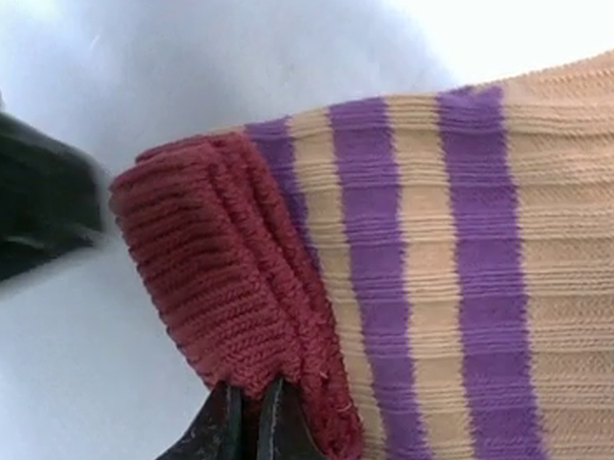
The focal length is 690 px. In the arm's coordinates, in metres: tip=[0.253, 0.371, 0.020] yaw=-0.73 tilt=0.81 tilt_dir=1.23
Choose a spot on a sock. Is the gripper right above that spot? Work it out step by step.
Sock: at (537, 278)
Going straight down, the gripper lands at: (277, 385)
Gap right in the image ≈ 0.056 m
Gap up in the image ≈ 0.027 m
Image right, in the arm's axes = (cos(yaw), sin(yaw)) = (cos(-0.73), sin(-0.73)) = (0.745, -0.667)
Image up, in the arm's axes = (-sin(yaw), cos(yaw)) = (0.667, 0.745)
Move = gap right × image right + gap up × image up = 0.056 × (0.745, -0.667) + 0.027 × (0.667, 0.745) = (0.060, -0.017) m
New position = tip + move = (0.253, 0.371) + (0.060, -0.017) = (0.313, 0.354) m
Length of the move = √(0.060² + (-0.017)²) = 0.062 m
Lined up (within 0.02 m)? 0.062 ≥ 0.02, so no
